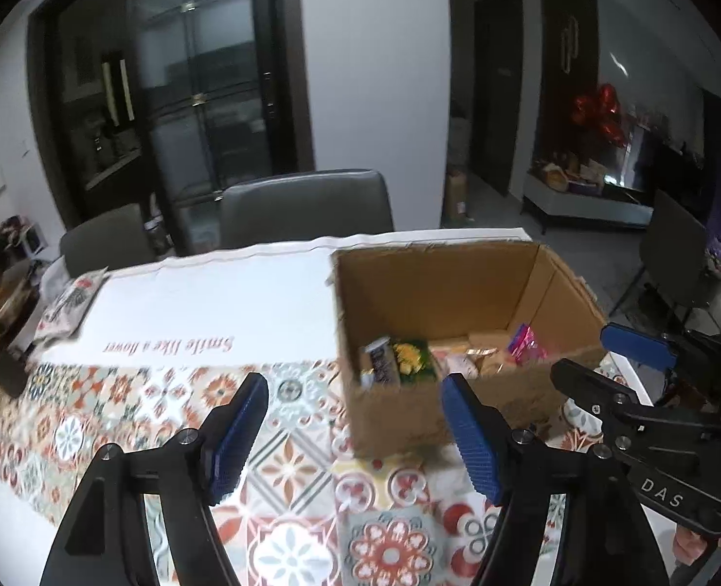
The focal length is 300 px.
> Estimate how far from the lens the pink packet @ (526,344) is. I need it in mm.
299 millimeters
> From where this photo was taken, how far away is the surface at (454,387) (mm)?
109 millimeters
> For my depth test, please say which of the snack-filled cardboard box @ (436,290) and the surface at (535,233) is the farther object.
The surface at (535,233)
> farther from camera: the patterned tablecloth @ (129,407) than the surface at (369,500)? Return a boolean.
True
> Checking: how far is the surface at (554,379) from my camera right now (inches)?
5.2 inches
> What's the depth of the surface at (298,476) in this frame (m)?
0.255 meters
